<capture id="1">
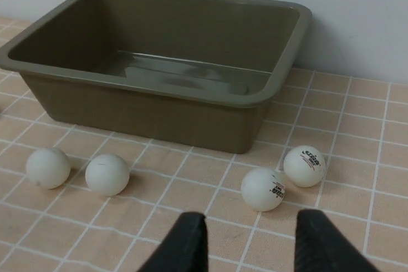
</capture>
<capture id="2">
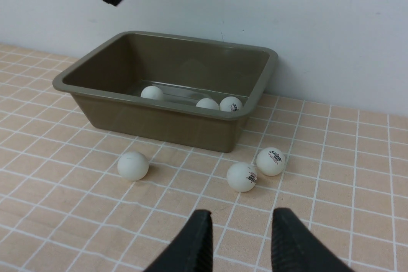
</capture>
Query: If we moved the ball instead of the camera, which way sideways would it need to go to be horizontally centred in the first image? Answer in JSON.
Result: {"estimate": "right"}
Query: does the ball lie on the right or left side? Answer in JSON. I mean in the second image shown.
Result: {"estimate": "left"}
